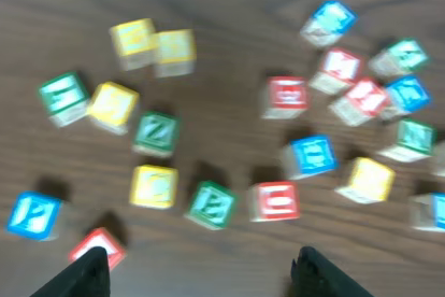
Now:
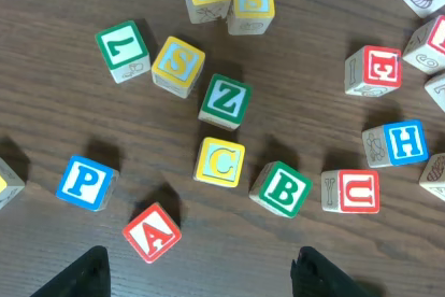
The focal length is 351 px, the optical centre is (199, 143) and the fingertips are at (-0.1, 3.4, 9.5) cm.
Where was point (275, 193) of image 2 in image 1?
[205, 209]
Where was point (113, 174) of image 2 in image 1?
[60, 206]
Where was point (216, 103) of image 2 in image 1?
[148, 137]
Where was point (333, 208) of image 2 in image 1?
[258, 217]
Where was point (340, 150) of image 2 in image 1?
[263, 167]
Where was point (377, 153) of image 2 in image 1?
[293, 166]
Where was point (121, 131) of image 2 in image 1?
[67, 169]
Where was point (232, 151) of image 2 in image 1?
[165, 175]
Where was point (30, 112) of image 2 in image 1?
out of view
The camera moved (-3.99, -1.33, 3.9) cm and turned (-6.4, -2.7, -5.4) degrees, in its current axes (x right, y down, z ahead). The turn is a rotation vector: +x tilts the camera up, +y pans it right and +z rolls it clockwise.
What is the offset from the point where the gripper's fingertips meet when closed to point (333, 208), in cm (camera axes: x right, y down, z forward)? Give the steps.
Same point in image 1: (258, 217)
Lens distortion: small
Corrected for the turn = (258, 217) rotated by (6.4, 2.7, 5.4) degrees = (269, 183)
Shift in x = 269 - 333 = -64 px
Pixels from centre = 269 - 199 = 70 px
Depth = (focal length · move right - pixels from centre · move ahead) / shift = (351 · (-3.99) - 70 · 3.9) / (-64) = (-1400.49 - 273) / (-64) = -1673.49 / (-64) = 26.1 cm
Right of the camera = (x - centre x) · depth / focal length = (333 - 199) · 26.1 / 351 = 10.0 cm
Down from the camera = (y - centre y) · depth / focal length = (208 - 143) · 26.1 / 351 = 4.8 cm
From the fingertips = (right, down, depth) - fingertips = (10.0, 4.8, 26.1) - (-0.1, 3.4, 9.5) = (10.1, 1.4, 16.6) cm
Between the fingers? no
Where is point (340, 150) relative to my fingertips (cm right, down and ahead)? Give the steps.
Same point in image 1: (263, 167)
Lens distortion: small
Corrected for the turn = (263, 167) rotated by (6.4, 2.7, 5.4) degrees = (279, 135)
Shift in x = 279 - 340 = -61 px
Pixels from centre = 279 - 199 = 80 px
Depth = (focal length · move right - pixels from centre · move ahead) / shift = (351 · (-3.99) - 80 · 3.9) / (-61) = (-1400.49 - 312) / (-61) = -1712.49 / (-61) = 28.1 cm
Right of the camera = (x - centre x) · depth / focal length = (340 - 199) · 28.1 / 351 = 11.3 cm
Down from the camera = (y - centre y) · depth / focal length = (150 - 143) · 28.1 / 351 = 0.6 cm
From the fingertips = (right, down, depth) - fingertips = (11.3, 0.6, 28.1) - (-0.1, 3.4, 9.5) = (11.4, -2.8, 18.6) cm
Between the fingers? no
